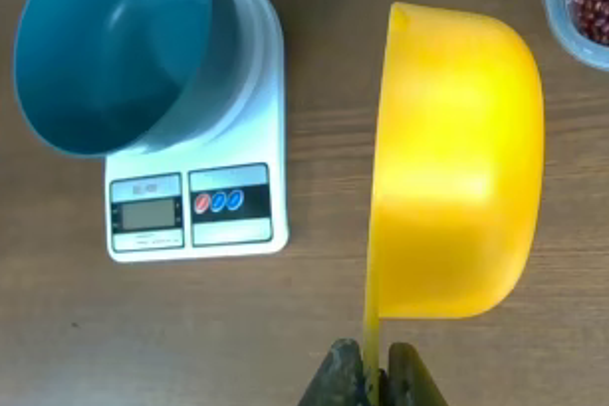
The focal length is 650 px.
Does the yellow scoop stretch wider than 52 millimetres? Return a boolean. False
What would a ruler say the yellow scoop is, lengthwise? No need to be exact. 52 millimetres
Tell me which of the scale near x=195, y=191 and the yellow scoop is more distant from the lens. The scale
